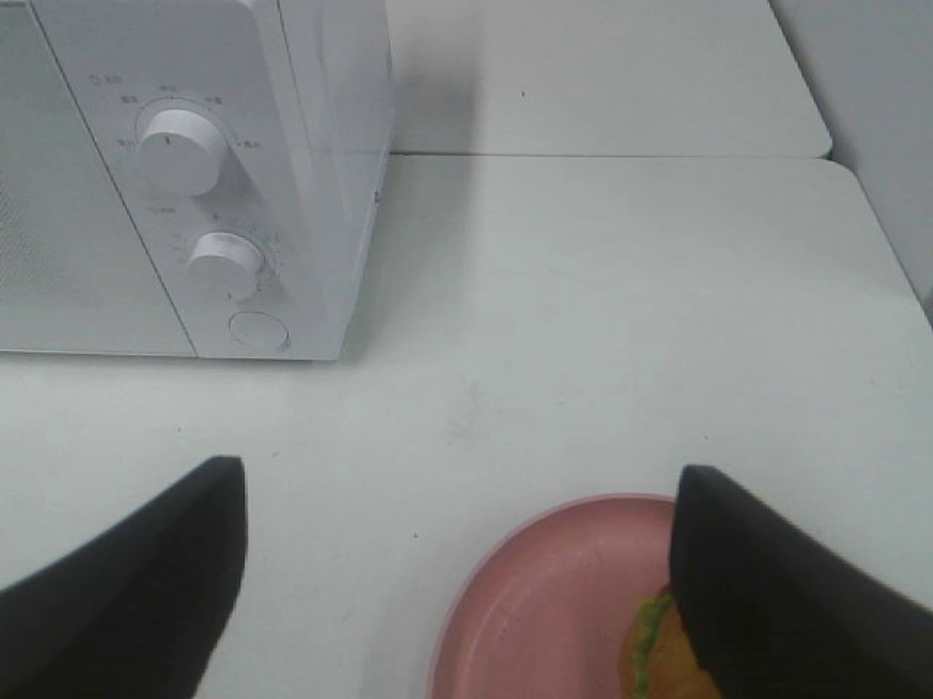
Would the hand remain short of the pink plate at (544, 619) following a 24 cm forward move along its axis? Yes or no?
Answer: no
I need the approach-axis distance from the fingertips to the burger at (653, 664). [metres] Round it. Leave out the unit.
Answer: 0.12
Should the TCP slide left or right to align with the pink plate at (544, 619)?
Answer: right
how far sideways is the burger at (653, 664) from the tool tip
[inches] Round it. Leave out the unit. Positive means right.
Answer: 3
